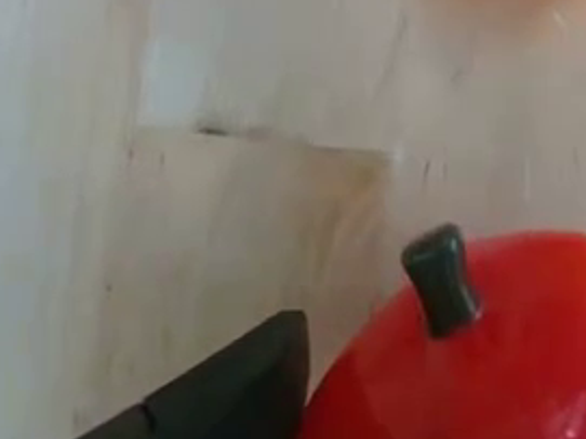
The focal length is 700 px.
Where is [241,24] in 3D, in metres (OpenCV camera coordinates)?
(-0.008, -0.033, 0.125)

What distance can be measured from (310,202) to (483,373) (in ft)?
0.169

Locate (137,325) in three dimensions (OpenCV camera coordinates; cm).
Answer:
(-2.5, 1.8, 12.6)

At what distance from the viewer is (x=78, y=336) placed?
0.416 ft

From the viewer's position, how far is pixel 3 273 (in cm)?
12.8

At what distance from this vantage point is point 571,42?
0.390 ft

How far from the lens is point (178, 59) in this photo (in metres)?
0.126

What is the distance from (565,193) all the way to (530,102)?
0.017 metres

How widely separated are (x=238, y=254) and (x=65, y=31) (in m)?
0.047

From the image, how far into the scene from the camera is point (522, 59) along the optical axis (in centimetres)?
12.0

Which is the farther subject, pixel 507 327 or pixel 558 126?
pixel 558 126

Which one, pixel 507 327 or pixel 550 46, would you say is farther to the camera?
pixel 550 46

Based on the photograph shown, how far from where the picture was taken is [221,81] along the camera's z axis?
125 millimetres

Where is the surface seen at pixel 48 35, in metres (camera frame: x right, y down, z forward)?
(-0.039, -0.031, 0.128)

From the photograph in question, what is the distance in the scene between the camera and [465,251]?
0.093 meters

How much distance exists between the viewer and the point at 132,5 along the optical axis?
0.126 meters

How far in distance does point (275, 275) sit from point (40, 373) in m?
0.042

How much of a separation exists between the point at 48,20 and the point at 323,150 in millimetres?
50

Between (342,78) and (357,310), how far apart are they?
40mm

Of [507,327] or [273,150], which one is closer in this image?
[507,327]

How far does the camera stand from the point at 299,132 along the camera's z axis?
0.123 meters
